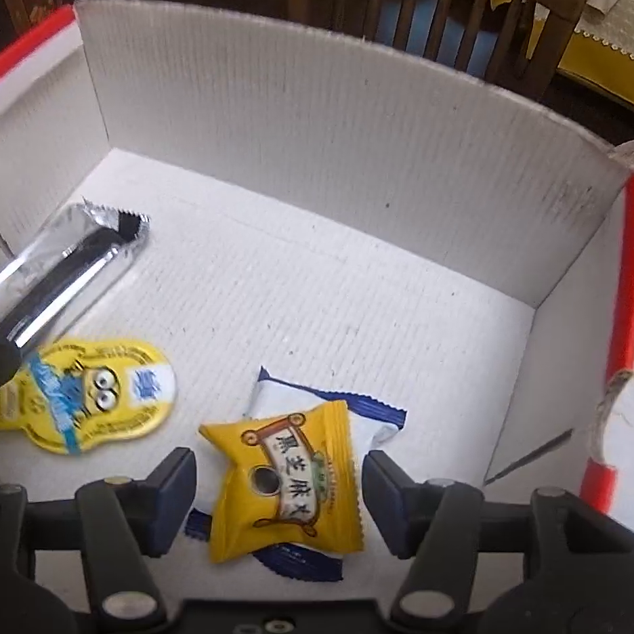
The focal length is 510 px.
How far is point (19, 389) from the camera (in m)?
0.205
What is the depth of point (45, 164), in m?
0.247
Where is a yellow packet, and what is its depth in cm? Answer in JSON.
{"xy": [289, 481], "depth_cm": 16.8}
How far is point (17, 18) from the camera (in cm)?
161.5
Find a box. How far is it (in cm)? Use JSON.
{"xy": [368, 219], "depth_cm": 25.3}
